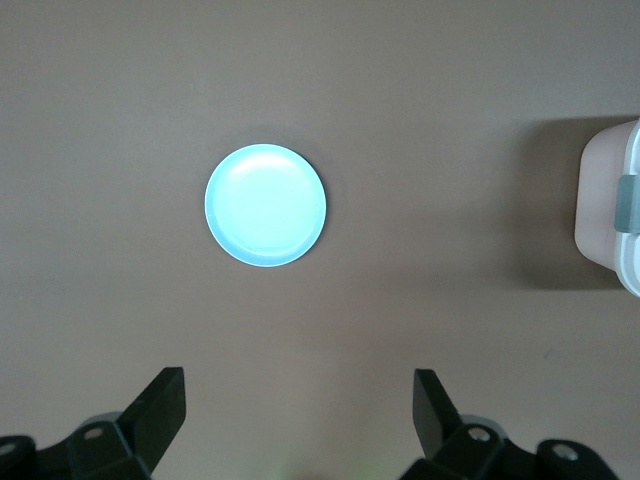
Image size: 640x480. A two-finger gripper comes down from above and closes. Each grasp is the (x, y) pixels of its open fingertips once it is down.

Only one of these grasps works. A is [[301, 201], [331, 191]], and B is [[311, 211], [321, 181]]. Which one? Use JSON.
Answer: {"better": "A", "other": "too_narrow"}

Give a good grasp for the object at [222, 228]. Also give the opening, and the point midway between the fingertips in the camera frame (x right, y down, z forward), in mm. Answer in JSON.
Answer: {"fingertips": [[292, 209], [340, 214]], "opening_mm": 74, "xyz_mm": [-11, -49, 595]}

